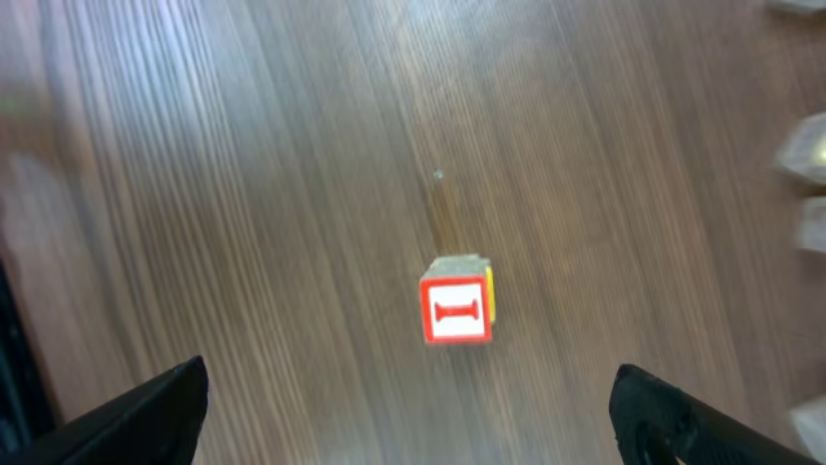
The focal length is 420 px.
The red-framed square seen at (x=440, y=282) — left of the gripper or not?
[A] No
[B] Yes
A
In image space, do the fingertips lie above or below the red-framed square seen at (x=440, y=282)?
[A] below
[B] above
A
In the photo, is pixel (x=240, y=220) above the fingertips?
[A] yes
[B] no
A
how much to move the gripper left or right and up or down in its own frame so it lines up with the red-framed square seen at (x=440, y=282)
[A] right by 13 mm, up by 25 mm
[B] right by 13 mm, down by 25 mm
B
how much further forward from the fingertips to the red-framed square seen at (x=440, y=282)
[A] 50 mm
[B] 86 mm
B
